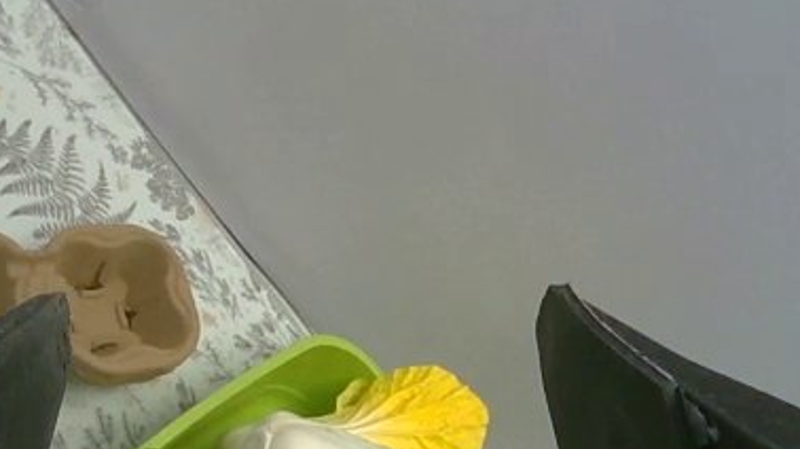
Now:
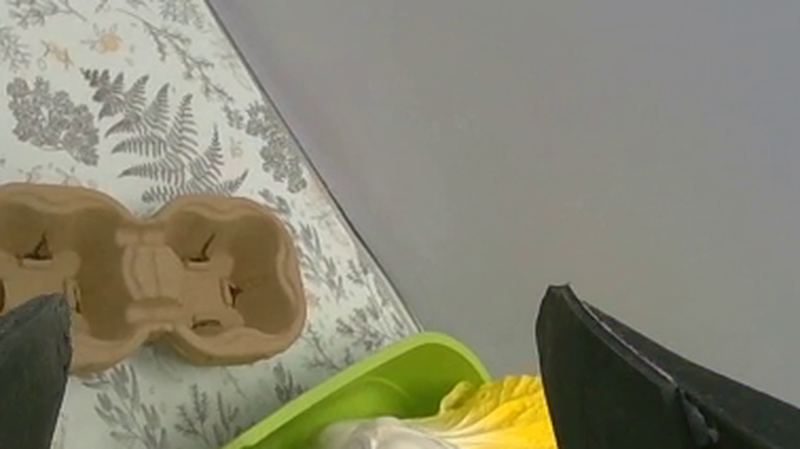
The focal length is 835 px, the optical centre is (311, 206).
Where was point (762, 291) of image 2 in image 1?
[610, 263]
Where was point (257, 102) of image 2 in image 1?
[140, 138]
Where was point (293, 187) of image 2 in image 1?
[181, 215]
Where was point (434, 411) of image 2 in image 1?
[332, 410]
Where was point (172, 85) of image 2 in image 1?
[55, 127]
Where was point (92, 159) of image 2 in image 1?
out of view
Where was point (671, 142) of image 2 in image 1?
[516, 138]
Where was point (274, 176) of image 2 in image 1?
[162, 206]
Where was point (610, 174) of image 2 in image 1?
[468, 172]
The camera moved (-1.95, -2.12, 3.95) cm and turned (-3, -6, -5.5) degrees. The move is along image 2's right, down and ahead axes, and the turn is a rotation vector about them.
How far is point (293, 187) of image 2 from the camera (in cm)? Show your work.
In image 1: (181, 215)
Lens distortion: small
Corrected for the turn = (181, 215) rotated by (3, 6, 5.5) degrees = (271, 163)
Shift in y = 163 - 187 = -24 px
Pixels from centre = 163 - 206 = -43 px
Depth = (focal length * move down - pixels from centre * move ahead) / shift = (835 * (-2.12) - (-43) * 3.95) / (-24) = (-1770.2 - (-169.85)) / (-24) = -1600.35 / (-24) = 66.7 cm
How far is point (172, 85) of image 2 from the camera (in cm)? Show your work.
In image 1: (55, 127)
Lens distortion: small
Corrected for the turn = (55, 127) rotated by (3, 6, 5.5) degrees = (157, 66)
Shift in y = 66 - 85 = -19 px
Pixels from centre = 66 - 206 = -140 px
Depth = (focal length * move down - pixels from centre * move ahead) / shift = (835 * (-2.12) - (-140) * 3.95) / (-19) = (-1770.2 - (-553)) / (-19) = -1217.2 / (-19) = 64.1 cm
